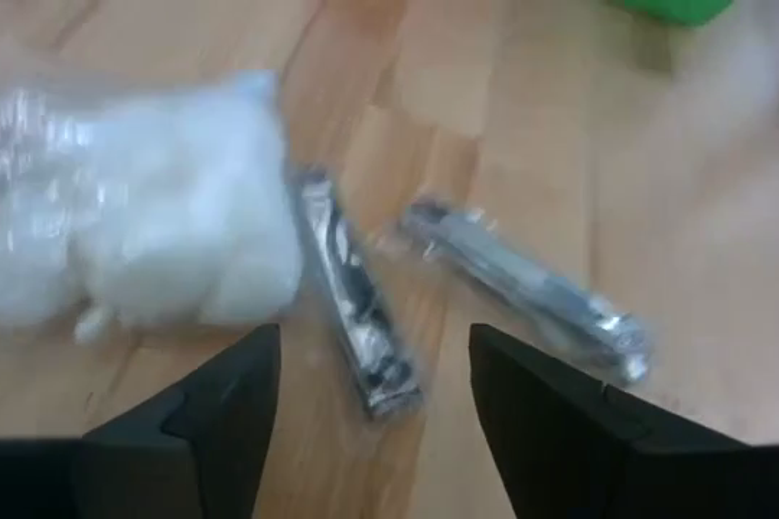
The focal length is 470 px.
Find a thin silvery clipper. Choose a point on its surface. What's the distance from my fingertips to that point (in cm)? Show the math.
Where the fingertips would meet: at (382, 345), depth ≈ 11.0 cm
Thin silvery clipper: at (385, 381), depth ≈ 12.1 cm
Forward = object depth - fingertip depth = 12.1 - 11.0 = 1.1 cm
Right of the fingertips ≈ 0.2 cm
Down from the fingertips ≈ 1.1 cm
Total distance = sqrt(forward^2 + right^2 + down^2) = sqrt(1.1^2 + 0.2^2 + 1.1^2) = 1.6 cm
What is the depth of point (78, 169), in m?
0.115
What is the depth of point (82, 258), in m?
0.105
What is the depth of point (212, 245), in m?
0.109
